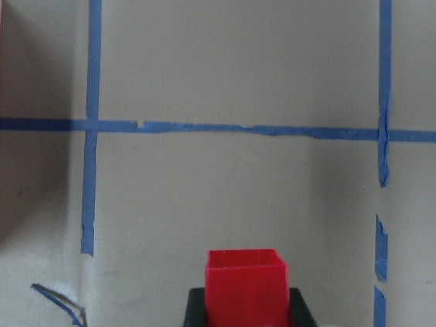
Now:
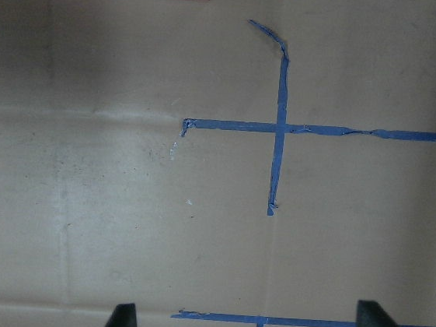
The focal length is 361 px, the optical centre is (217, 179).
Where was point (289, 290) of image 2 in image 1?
out of view
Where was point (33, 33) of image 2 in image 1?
out of view
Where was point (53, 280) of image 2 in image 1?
out of view
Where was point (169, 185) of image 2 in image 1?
out of view
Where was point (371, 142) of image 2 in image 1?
out of view
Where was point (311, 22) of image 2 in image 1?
[116, 283]
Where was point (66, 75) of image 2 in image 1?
out of view
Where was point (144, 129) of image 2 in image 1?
out of view
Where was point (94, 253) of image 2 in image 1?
out of view
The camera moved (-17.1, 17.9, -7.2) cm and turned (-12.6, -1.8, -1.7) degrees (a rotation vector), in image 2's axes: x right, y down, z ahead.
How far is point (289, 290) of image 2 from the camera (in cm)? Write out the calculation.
In image 1: out of view, so can't triangulate
Depth by eye ≈ 44.7 cm
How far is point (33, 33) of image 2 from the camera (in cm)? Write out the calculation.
In image 1: out of view, so can't triangulate
Depth by eye ≈ 38.5 cm
